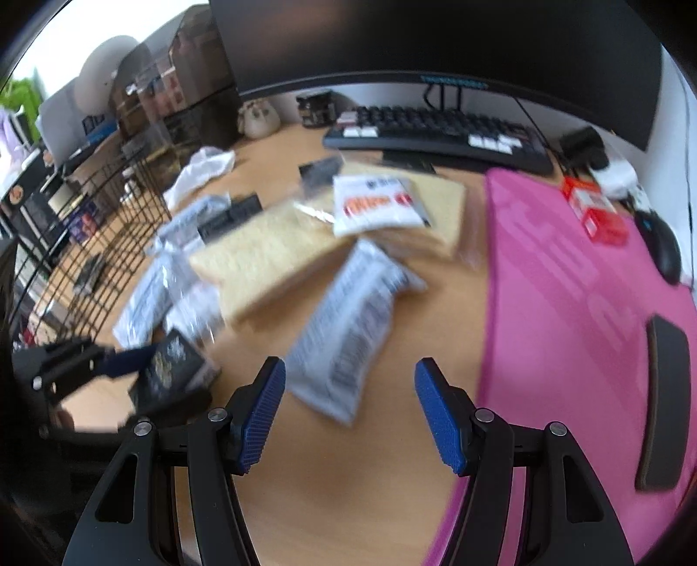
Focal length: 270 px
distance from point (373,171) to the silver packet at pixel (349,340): 14.4 centimetres
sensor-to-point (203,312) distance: 19.2 centimetres
